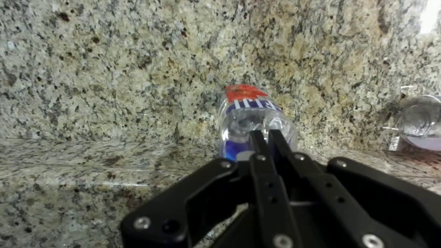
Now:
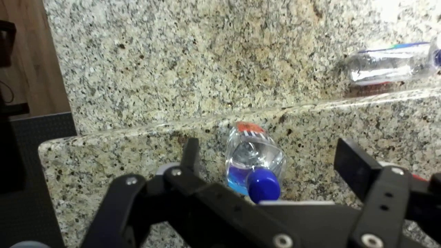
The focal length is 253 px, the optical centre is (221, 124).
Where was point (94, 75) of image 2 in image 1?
[15, 55]
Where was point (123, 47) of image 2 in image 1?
[66, 19]
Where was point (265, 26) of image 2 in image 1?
[299, 29]
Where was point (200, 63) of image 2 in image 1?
[188, 67]
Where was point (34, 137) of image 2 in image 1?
out of view
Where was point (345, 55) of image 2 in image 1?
[403, 96]
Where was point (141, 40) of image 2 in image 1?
[97, 12]
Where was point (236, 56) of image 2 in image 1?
[245, 67]
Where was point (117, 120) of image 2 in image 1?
[49, 127]
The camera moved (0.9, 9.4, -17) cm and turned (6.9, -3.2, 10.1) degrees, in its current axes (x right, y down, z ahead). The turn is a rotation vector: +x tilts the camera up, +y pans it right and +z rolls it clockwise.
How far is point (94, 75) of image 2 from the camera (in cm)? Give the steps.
Match in image 1: (15, 55)
Lens distortion: small
Corrected for the turn = (15, 55) rotated by (-6.9, 3.2, -10.1) degrees = (35, 122)
Parallax in x = 35 - 94 = -59 px
Pixels from centre = 35 - 221 = -186 px
Depth = (focal length * move right - pixels from centre * move ahead) / parallax = (253 * 0.9 - (-186) * (-17)) / (-59) = (227.7 - 3162) / (-59) = -2934.3 / (-59) = 49.7 cm
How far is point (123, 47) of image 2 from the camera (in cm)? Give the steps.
Match in image 1: (66, 19)
Lens distortion: small
Corrected for the turn = (66, 19) rotated by (-6.9, 3.2, -10.1) degrees = (77, 81)
Parallax in x = 77 - 123 = -46 px
Pixels from centre = 77 - 221 = -144 px
Depth = (focal length * move right - pixels from centre * move ahead) / parallax = (253 * 0.9 - (-144) * (-17)) / (-46) = (227.7 - 2448) / (-46) = -2220.3 / (-46) = 48.3 cm
